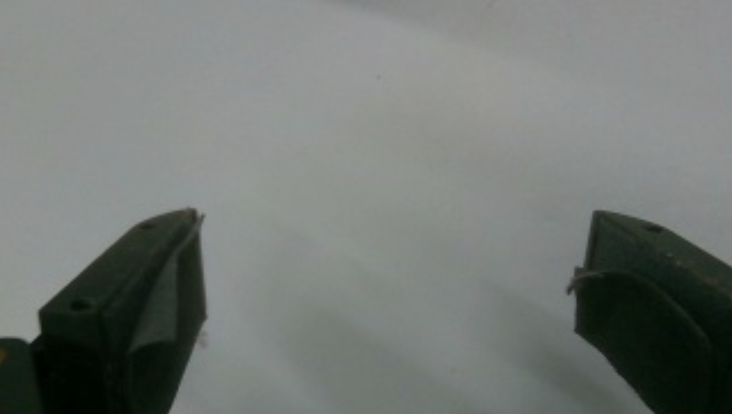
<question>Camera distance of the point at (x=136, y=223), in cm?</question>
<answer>14.6 cm.</answer>
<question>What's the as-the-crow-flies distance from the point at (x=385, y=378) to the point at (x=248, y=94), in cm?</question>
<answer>10.6 cm.</answer>
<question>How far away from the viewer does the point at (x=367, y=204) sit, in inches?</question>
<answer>5.7 in.</answer>
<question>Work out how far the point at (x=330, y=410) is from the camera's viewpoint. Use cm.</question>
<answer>11.6 cm.</answer>
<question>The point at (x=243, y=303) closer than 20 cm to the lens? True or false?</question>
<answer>True.</answer>
